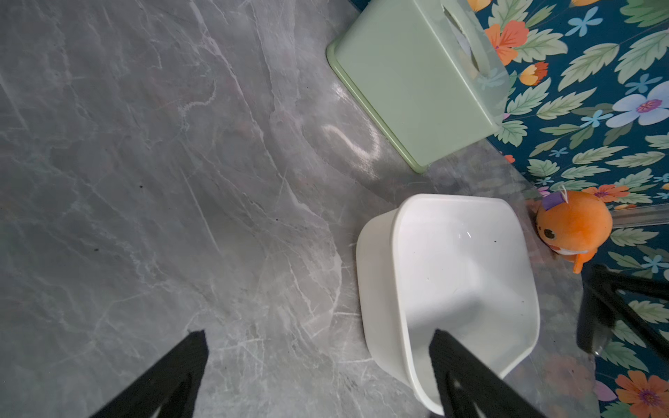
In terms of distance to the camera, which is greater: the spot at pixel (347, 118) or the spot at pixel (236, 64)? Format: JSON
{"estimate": "spot at pixel (347, 118)"}

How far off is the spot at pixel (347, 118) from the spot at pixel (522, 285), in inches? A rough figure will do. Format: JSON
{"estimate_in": 12}

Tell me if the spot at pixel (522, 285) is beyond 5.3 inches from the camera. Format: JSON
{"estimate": true}

